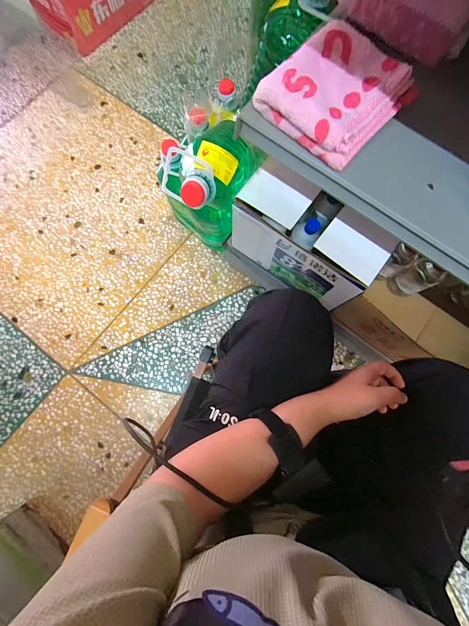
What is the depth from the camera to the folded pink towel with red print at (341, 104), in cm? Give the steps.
Edges: (368, 38), (291, 138)
Real size across the line of sight ≈ 17.9 cm
Size in the image = √((368 - 291)² + (138 - 38)²) = 126 px
Focal length ≈ 270 px
Distance = focal length · real size / size in the image = 270 · 17.9 / 126 = 38.4 cm
